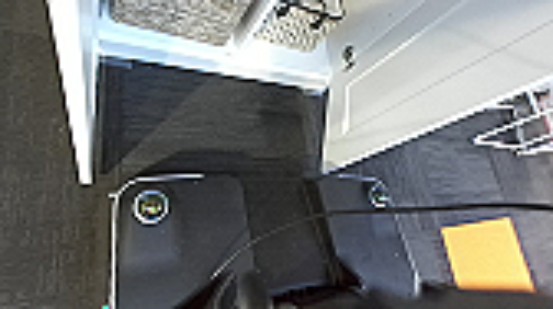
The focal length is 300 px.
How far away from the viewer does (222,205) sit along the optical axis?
55.4 centimetres

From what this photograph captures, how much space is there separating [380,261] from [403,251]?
90mm

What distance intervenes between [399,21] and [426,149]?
698 mm

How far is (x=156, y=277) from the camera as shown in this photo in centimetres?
45.0

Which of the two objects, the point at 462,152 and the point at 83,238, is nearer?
the point at 83,238

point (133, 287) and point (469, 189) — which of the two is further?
point (469, 189)

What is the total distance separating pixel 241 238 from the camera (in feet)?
1.787

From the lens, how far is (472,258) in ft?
4.137

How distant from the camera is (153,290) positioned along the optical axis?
441mm

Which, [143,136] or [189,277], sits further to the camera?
[143,136]

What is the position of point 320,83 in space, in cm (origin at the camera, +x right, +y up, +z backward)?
(18.5, 30.3, -112.9)

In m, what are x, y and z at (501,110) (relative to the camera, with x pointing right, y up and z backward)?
(1.468, 0.337, -1.875)

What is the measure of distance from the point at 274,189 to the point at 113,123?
0.451m

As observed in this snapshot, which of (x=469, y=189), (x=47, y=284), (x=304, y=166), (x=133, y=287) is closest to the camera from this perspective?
(x=133, y=287)

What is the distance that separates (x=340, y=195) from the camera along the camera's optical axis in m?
0.710

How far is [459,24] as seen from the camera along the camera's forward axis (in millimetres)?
719

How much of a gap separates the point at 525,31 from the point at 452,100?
0.182 metres

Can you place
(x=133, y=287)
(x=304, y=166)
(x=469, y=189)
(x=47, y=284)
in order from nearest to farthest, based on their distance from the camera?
(x=133, y=287) < (x=47, y=284) < (x=304, y=166) < (x=469, y=189)

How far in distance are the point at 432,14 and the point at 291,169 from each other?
0.595m

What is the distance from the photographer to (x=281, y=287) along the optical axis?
561mm

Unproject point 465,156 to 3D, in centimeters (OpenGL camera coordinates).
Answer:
(99.2, 3.4, -150.7)

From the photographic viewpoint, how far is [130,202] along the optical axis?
0.473m

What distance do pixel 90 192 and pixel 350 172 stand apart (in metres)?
0.833
